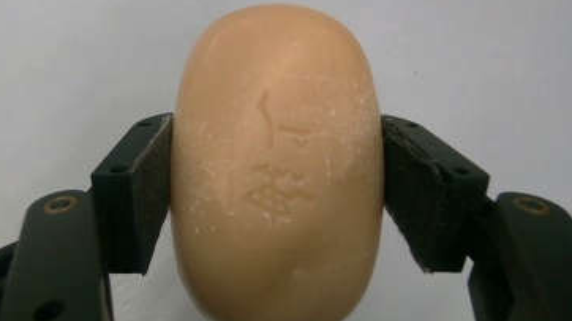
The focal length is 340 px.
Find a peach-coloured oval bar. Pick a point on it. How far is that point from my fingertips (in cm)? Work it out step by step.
Where the fingertips would meet: at (268, 132), depth ≈ 10.8 cm
Peach-coloured oval bar: at (277, 143), depth ≈ 8.5 cm
Ahead = object depth - fingertip depth = 8.5 - 10.8 = -2.3 cm
Right of the fingertips ≈ 0.1 cm
Down from the fingertips ≈ 0.4 cm
Distance = √(ahead² + right² + down²) = √((-2.3)² + 0.1² + 0.4²) = 2.3 cm
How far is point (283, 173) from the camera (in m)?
0.084
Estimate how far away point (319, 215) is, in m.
0.084
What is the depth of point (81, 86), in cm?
18.6
